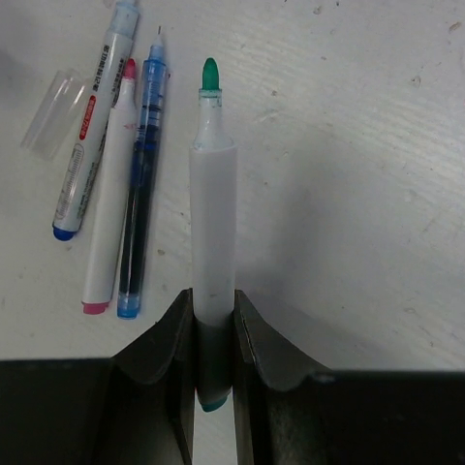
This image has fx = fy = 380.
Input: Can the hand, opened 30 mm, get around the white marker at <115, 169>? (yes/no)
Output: yes
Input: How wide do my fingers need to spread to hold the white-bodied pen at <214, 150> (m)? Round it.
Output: about 0.01 m
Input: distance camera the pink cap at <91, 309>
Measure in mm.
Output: about 174 mm
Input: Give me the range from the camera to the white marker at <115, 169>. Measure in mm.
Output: about 159 mm
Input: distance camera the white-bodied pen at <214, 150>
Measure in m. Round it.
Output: about 0.09 m
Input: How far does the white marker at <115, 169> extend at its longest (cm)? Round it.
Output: about 11 cm
